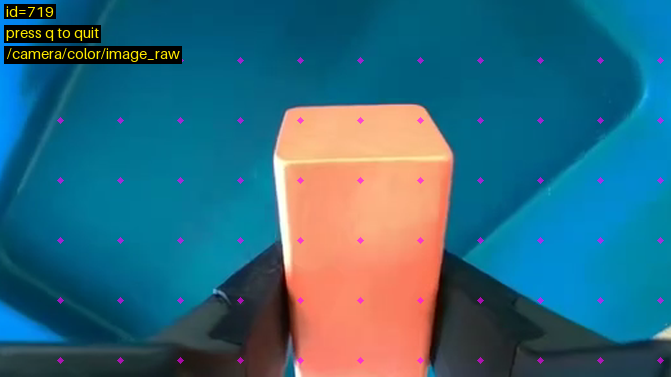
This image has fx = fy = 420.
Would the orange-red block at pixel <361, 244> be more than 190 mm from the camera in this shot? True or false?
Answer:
False
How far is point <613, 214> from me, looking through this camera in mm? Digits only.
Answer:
138
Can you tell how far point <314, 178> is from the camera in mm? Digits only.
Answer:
74
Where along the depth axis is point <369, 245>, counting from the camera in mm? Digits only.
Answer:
79
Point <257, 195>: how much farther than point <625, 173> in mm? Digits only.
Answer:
27
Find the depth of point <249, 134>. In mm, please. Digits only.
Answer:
159
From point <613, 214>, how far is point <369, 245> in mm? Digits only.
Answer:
102
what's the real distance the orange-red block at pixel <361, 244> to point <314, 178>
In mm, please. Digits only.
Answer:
16
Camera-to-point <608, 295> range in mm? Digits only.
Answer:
123
